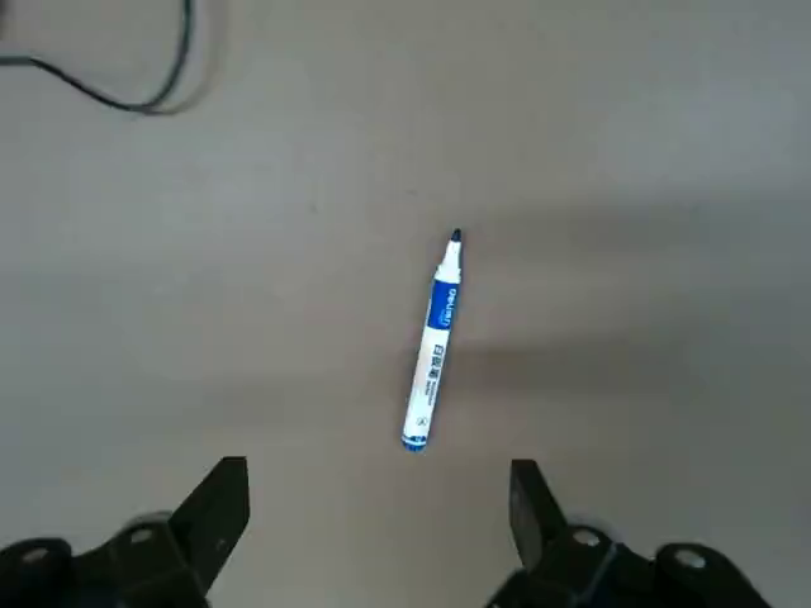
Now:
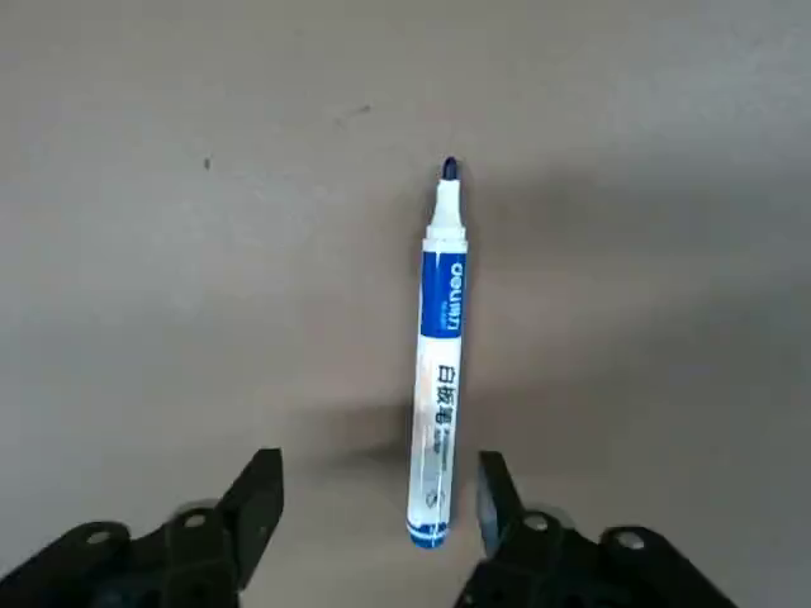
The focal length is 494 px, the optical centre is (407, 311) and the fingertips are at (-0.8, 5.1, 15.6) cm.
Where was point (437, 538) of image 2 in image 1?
[420, 445]
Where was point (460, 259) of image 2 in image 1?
[455, 286]
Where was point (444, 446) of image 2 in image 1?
[431, 391]
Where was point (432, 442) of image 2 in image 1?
[424, 388]
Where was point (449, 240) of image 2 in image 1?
[450, 274]
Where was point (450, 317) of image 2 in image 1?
[445, 318]
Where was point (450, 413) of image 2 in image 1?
[437, 372]
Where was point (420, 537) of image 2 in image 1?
[408, 443]
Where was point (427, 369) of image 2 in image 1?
[428, 346]
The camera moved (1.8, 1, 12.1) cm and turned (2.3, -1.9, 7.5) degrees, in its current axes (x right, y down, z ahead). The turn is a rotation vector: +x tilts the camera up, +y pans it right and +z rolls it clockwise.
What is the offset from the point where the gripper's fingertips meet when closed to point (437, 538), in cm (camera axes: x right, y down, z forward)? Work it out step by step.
Same point in image 1: (420, 445)
Lens distortion: small
Corrected for the turn = (420, 445) rotated by (-2.3, 1.9, -7.5) degrees = (456, 463)
Shift in y = 463 - 538 = -75 px
Pixels from centre = 463 - 311 = 152 px
Depth = (focal length * move down - pixels from centre * move ahead) / shift = (494 * 1 - 152 * 12.1) / (-75) = (494 - 1839.2) / (-75) = -1345.2 / (-75) = 17.9 cm
Right of the camera = (x - centre x) * depth / focal length = (437 - 407) * 17.9 / 494 = 1.1 cm
Down from the camera = (y - centre y) * depth / focal length = (538 - 311) * 17.9 / 494 = 8.2 cm
From the fingertips = (right, down, depth) - fingertips = (1.1, 8.2, 17.9) - (-0.8, 5.1, 15.6) = (1.9, 3.1, 2.3) cm
Between the fingers? no
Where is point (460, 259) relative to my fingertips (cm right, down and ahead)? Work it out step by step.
Same point in image 1: (455, 286)
Lens distortion: small
Corrected for the turn = (455, 286) rotated by (-2.3, 1.9, -7.5) degrees = (469, 299)
Shift in y = 299 - 259 = 40 px
Pixels from centre = 299 - 311 = -12 px
Depth = (focal length * move down - pixels from centre * move ahead) / shift = (494 * 1 - (-12) * 12.1) / 40 = (494 - (-145.2)) / 40 = 639.2 / 40 = 16.0 cm
Right of the camera = (x - centre x) * depth / focal length = (460 - 407) * 16.0 / 494 = 1.7 cm
Down from the camera = (y - centre y) * depth / focal length = (259 - 311) * 16.0 / 494 = -1.7 cm
From the fingertips = (right, down, depth) - fingertips = (1.7, -1.7, 16.0) - (-0.8, 5.1, 15.6) = (2.5, -6.8, 0.4) cm
Between the fingers? no
